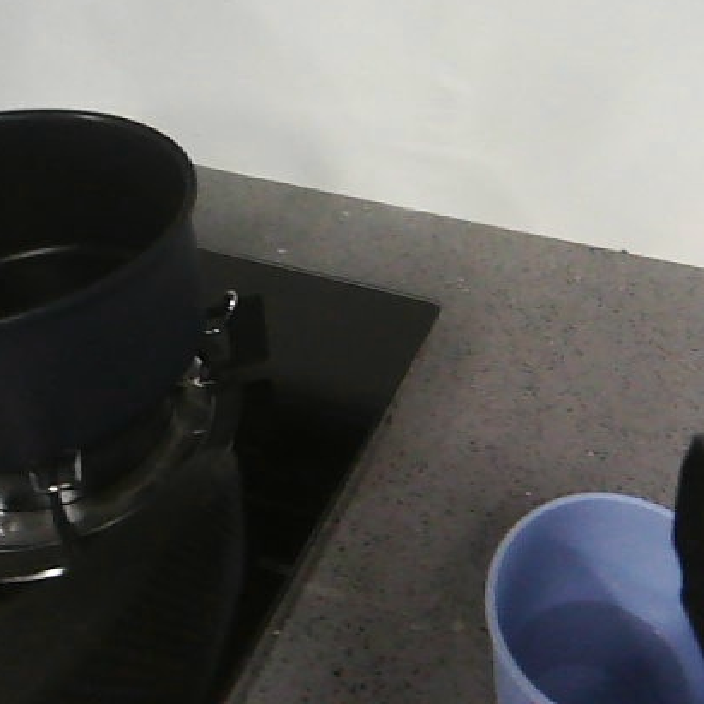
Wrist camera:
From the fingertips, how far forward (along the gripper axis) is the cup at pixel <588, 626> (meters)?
0.153 m
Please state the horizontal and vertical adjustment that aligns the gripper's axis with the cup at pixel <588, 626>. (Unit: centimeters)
Right 4.9 cm and down 16.5 cm
